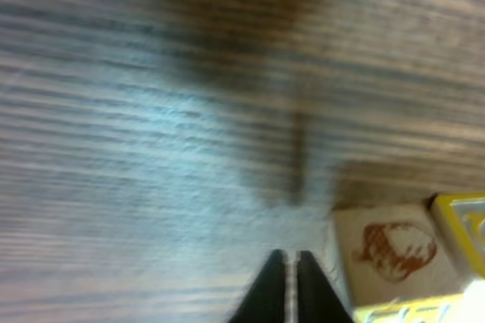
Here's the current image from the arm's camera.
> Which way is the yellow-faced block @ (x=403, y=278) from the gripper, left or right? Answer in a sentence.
It's right for the yellow-faced block @ (x=403, y=278).
